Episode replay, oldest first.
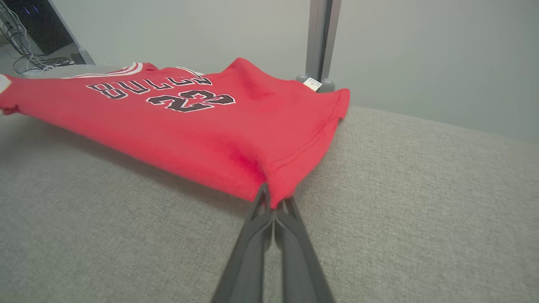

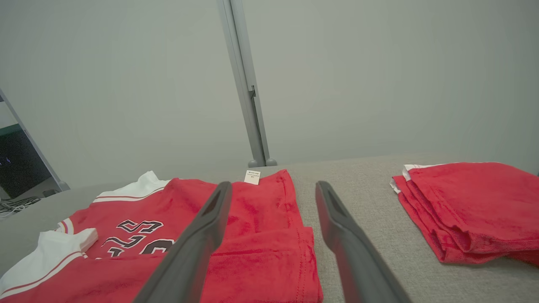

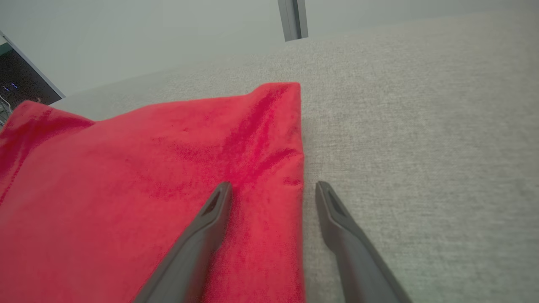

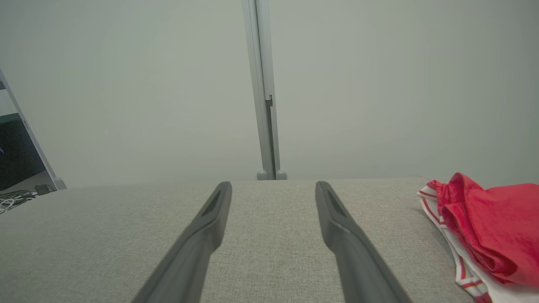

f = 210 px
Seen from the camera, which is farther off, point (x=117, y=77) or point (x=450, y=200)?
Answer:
point (x=117, y=77)
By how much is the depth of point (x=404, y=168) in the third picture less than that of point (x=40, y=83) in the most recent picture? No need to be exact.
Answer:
64cm
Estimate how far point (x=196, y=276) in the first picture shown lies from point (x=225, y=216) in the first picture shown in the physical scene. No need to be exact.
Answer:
roughly 5cm
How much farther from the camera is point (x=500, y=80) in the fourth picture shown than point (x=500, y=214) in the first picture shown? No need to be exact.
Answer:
37cm
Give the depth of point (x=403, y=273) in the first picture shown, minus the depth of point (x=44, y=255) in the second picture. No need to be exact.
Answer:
-14cm
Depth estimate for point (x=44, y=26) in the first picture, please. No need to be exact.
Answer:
roughly 132cm
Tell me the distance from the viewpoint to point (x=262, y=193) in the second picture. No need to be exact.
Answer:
roughly 31cm
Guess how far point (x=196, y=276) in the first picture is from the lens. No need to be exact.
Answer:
roughly 14cm
